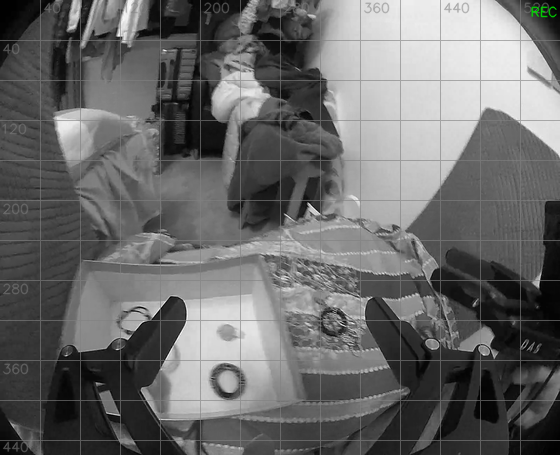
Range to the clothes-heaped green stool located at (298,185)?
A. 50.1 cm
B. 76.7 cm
B. 76.7 cm
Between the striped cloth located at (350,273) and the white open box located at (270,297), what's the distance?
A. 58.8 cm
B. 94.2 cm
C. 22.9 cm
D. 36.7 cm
C. 22.9 cm
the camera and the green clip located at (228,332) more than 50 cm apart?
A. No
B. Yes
A. No
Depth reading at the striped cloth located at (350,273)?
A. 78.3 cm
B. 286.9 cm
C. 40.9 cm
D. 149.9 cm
C. 40.9 cm
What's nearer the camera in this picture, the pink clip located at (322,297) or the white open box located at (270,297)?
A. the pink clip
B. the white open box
B. the white open box
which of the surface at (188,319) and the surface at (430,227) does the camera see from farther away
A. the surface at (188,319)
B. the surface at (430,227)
B. the surface at (430,227)
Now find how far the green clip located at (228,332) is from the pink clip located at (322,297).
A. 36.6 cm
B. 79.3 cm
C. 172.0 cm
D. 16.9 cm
D. 16.9 cm
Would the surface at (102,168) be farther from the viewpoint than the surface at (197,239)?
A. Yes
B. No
B. No
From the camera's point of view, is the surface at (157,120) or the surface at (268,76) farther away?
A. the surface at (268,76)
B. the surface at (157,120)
B. the surface at (157,120)
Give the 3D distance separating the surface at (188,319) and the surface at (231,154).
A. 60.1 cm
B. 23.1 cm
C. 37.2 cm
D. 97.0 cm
D. 97.0 cm
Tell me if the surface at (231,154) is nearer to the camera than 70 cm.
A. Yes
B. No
B. No
